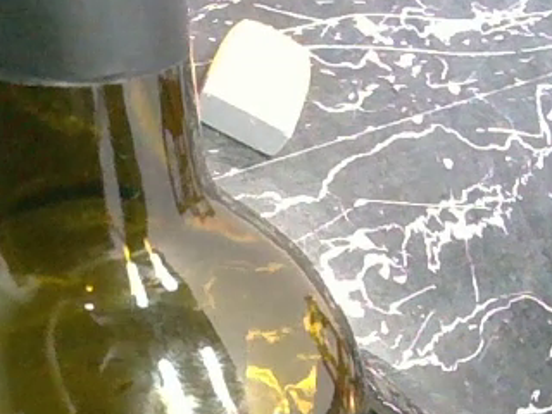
If I want to set a napkin beside the dark green wine bottle at 114,371 on the side away from the small pale block at 256,83, which side of the dark green wine bottle at 114,371 is that in the image, right or left?

Left.

Which of the small pale block at 256,83 or the dark green wine bottle at 114,371 could the wrist camera touch with a shorter straight move?

The dark green wine bottle.

In standard image coordinates, where y grows downward, which of the small pale block at 256,83 or the dark green wine bottle at 114,371 has the larger y value?

The dark green wine bottle.

If the small pale block at 256,83 were moved to exactly where the dark green wine bottle at 114,371 is, would it look smaller in the photo?

No.

Taking the top-left corner as the origin, which would have the minimum y pixel coordinate, the small pale block at 256,83 or the dark green wine bottle at 114,371?

The small pale block.

